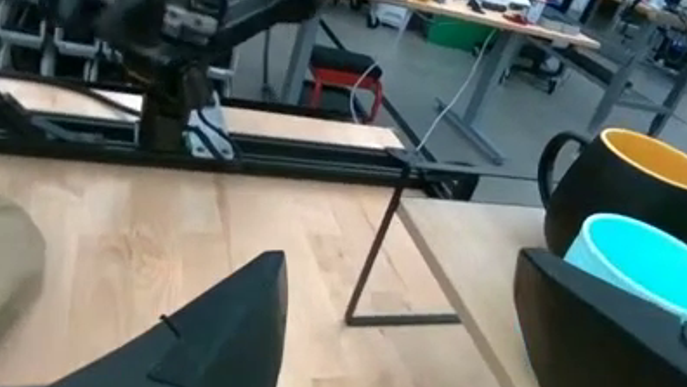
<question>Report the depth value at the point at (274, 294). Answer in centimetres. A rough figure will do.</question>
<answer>9</answer>
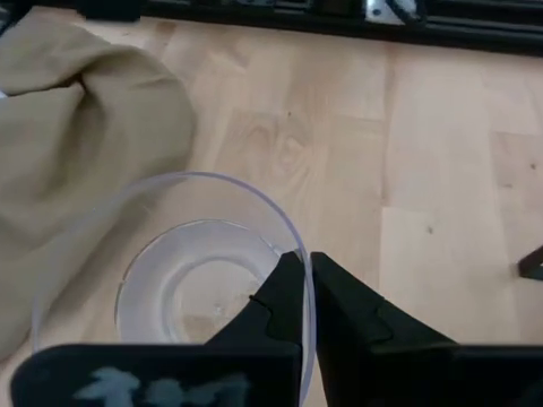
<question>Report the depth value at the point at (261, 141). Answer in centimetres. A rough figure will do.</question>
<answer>33</answer>
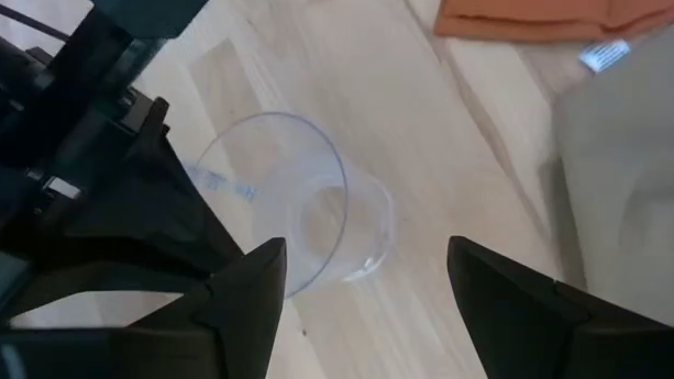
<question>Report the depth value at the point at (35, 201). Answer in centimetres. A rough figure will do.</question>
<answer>10</answer>
